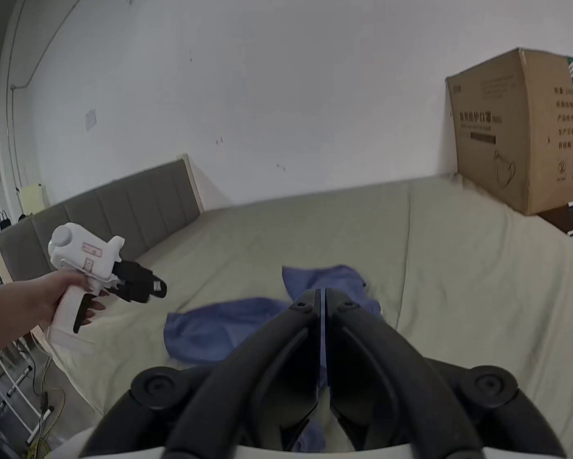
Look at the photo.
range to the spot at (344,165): 111.2 centimeters
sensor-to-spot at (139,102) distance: 128.7 centimeters
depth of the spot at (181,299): 57.1 centimeters
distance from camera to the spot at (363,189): 105.6 centimeters
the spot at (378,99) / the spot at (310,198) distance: 59.4 centimeters
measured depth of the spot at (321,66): 92.4 centimeters
